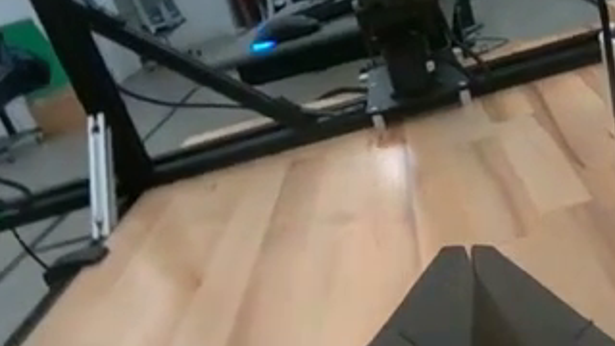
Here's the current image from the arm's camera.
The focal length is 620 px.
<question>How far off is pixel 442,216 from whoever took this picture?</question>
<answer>496mm</answer>
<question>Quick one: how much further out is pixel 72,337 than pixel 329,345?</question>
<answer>135mm</answer>
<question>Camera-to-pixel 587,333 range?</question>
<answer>69mm</answer>
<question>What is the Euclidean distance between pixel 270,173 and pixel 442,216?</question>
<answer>275mm</answer>
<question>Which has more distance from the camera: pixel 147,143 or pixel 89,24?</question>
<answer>pixel 147,143</answer>
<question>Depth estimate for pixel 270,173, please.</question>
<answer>725mm</answer>
